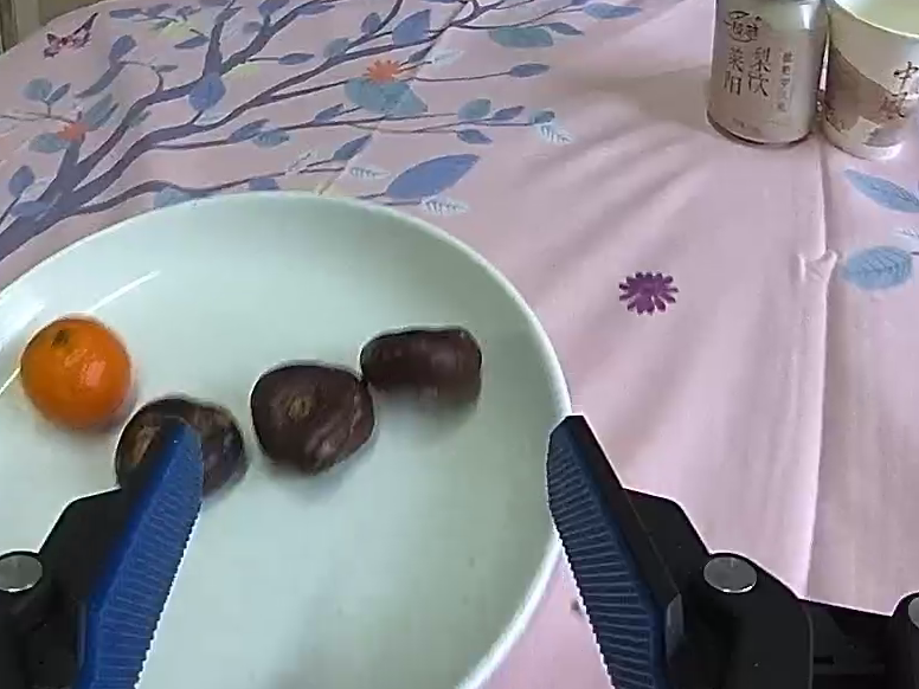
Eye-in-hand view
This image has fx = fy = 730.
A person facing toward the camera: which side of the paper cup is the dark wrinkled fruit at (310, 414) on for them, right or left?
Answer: Right
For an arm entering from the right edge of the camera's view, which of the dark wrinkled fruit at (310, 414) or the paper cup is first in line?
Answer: The paper cup
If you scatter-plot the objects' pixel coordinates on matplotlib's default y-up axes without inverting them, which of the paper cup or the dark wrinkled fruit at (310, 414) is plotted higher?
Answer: The dark wrinkled fruit
